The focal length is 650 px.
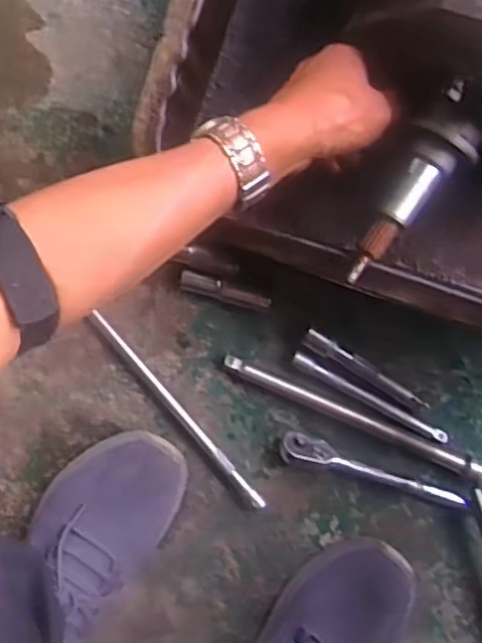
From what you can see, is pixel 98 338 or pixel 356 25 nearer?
pixel 356 25

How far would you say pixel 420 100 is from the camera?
15.30 inches

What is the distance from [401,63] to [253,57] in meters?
0.178

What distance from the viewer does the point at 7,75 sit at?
0.552 metres

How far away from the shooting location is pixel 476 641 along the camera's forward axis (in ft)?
1.982

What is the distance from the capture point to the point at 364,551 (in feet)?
1.877

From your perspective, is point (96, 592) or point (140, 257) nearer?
point (140, 257)

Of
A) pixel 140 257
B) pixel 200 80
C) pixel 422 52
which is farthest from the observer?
pixel 200 80

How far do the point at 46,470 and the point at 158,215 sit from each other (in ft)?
1.179

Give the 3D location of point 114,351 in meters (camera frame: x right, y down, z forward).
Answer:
(-0.112, 0.026, 0.575)

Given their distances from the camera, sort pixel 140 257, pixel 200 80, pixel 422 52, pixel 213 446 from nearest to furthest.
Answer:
pixel 140 257
pixel 422 52
pixel 200 80
pixel 213 446

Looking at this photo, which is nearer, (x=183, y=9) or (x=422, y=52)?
(x=422, y=52)

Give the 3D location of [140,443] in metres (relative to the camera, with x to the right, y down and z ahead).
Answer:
(-0.085, 0.103, 0.555)

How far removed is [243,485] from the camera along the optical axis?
58.4cm

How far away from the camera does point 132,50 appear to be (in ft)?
1.805

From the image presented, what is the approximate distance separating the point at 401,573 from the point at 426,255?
272 mm

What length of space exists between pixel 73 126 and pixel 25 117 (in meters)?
0.043

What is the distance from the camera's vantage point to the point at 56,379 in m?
0.588

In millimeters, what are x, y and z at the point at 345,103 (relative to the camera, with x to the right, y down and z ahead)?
(60, -125, 371)

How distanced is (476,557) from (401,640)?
10.3 cm

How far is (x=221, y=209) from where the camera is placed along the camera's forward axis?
1.167ft

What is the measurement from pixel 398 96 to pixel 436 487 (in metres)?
0.338

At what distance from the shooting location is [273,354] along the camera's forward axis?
57.5 centimetres
